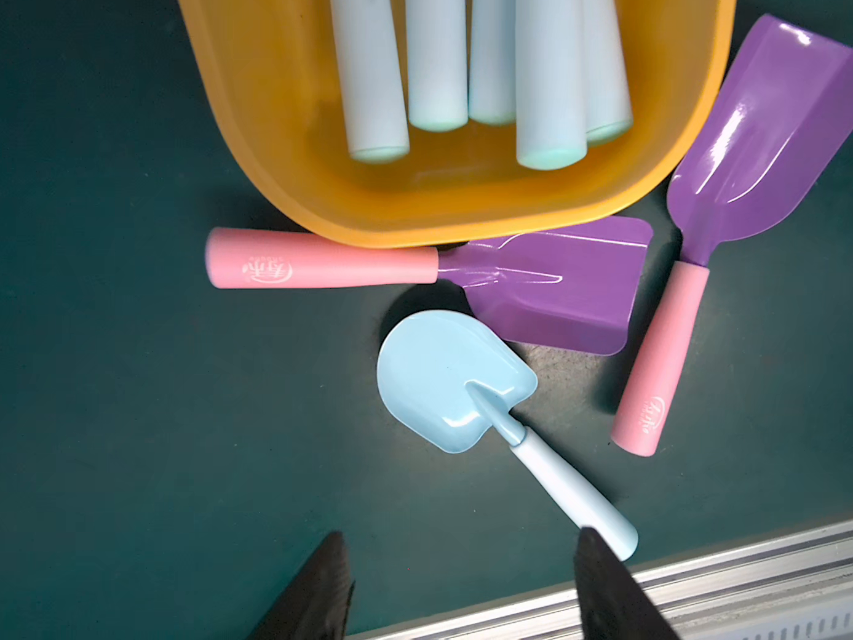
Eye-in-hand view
Which way does the light blue shovel seen at column 454, row 380 slide in the picture if it's pulled away from the pink handle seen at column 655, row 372, left or right?
left
Which piece, left or right, would the light blue shovel seen at column 454, row 380 land in if the picture were sliced top to bottom at a point between the light blue shovel seen at column 454, row 380 and the pink handle?
left
